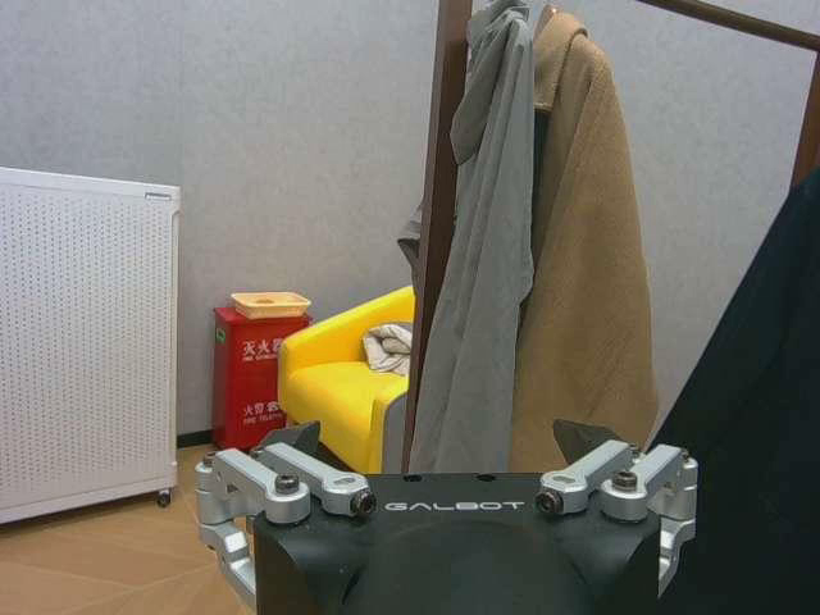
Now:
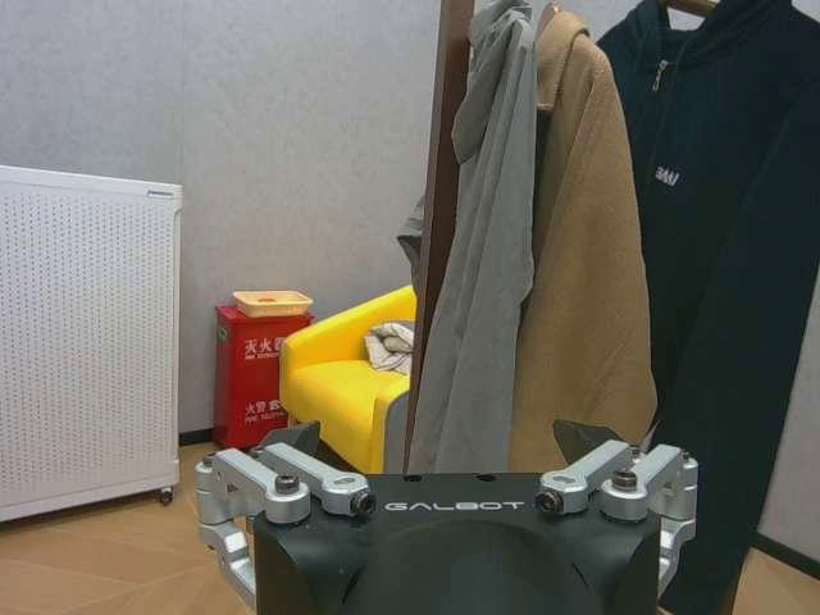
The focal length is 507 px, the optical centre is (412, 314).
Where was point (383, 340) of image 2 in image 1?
[382, 341]
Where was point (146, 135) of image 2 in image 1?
[144, 136]
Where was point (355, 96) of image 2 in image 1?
[353, 97]
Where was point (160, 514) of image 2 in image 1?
[159, 516]
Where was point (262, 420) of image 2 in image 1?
[260, 422]
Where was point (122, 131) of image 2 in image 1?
[120, 132]
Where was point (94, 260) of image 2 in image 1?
[92, 262]
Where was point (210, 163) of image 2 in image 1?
[209, 164]
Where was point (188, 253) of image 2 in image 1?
[187, 254]
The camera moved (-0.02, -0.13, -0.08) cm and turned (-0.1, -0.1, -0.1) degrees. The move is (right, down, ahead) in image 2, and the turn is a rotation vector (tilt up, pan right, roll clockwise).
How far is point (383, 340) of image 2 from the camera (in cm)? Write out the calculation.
Same point in image 1: (382, 341)
Lens distortion: small
Corrected for the turn = (382, 341) rotated by (0.1, 0.1, 0.1) degrees = (383, 340)
Parallax in x = 383 - 383 = 0 px, too small to triangulate
Estimated depth: about 179.8 cm
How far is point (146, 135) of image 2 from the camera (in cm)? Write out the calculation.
Same point in image 1: (144, 136)
Lens distortion: small
Corrected for the turn = (144, 136) rotated by (0.1, 0.1, 0.1) degrees = (145, 135)
Parallax in x = 145 - 146 = -1 px, too small to triangulate
Estimated depth: about 173.3 cm
